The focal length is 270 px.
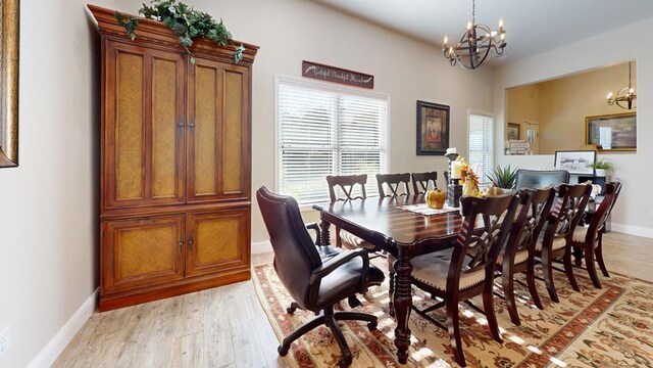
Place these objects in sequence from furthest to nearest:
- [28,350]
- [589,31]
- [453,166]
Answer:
[589,31]
[453,166]
[28,350]

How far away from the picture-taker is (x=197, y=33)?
2275mm

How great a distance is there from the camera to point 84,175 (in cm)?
203

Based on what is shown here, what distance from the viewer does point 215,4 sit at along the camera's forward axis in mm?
3105

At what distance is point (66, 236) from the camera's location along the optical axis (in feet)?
5.84

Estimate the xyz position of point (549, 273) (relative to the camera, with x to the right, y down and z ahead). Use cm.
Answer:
(187, 75, 228)

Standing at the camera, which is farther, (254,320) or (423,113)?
(423,113)

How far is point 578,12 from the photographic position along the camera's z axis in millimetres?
3926

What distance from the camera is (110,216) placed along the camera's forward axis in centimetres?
207

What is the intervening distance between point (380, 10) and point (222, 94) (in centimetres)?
273

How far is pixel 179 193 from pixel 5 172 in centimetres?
113

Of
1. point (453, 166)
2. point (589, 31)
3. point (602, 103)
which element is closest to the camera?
point (453, 166)

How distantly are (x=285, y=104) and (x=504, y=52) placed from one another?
180 inches

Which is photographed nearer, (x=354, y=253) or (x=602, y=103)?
(x=354, y=253)

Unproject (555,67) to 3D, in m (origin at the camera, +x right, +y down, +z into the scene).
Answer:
(4.34, -2.19, 5.15)

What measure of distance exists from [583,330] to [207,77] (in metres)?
3.50

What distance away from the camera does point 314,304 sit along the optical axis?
1.44m

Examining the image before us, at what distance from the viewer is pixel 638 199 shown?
435cm

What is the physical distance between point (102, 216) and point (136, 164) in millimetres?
453

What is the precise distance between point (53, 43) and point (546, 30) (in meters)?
6.15

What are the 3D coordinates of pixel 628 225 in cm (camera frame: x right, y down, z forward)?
(495, 68, 446)

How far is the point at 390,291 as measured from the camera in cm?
212

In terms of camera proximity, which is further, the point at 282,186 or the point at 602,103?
the point at 602,103
